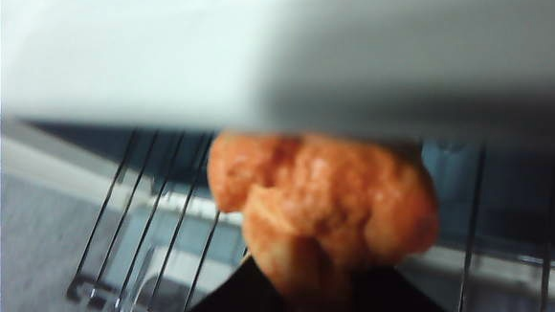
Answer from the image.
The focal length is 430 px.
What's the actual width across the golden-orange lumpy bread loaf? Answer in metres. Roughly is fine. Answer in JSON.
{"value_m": 0.04}
